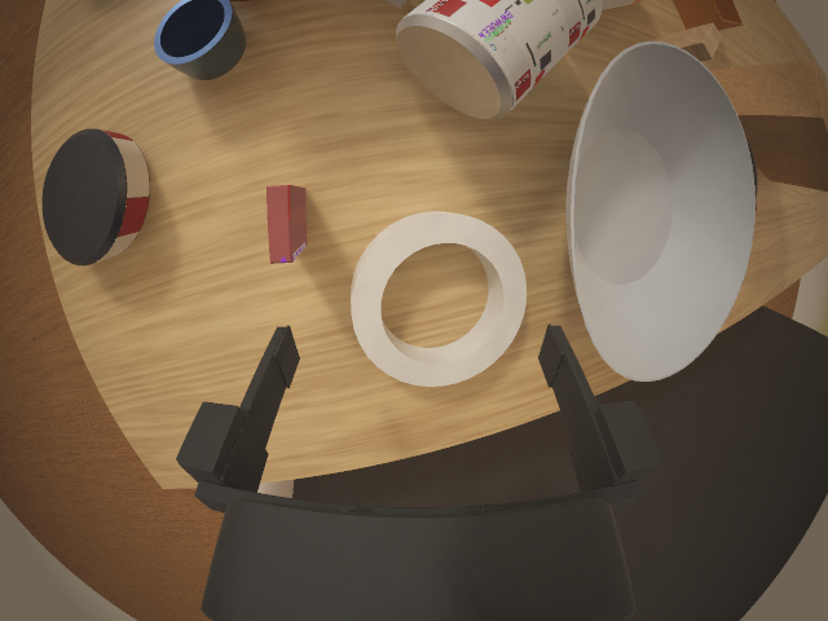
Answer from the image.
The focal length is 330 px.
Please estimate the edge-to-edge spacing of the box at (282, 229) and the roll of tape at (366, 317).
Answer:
33mm
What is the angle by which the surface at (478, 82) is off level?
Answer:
90 degrees
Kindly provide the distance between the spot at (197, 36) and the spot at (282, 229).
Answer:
157mm
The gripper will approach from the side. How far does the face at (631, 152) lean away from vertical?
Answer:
90 degrees
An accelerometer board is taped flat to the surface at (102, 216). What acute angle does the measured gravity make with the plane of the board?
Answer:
90 degrees
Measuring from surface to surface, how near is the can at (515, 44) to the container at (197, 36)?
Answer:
87mm
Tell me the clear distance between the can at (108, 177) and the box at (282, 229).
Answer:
95mm
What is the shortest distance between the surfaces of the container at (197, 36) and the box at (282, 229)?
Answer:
88mm
